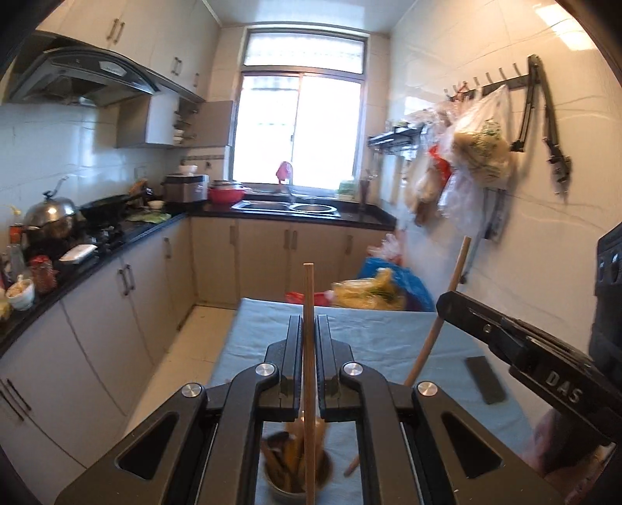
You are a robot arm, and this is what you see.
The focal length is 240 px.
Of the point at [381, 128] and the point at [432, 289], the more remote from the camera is the point at [381, 128].
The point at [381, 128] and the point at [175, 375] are 7.9ft apart.
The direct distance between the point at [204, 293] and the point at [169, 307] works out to 1.5ft.
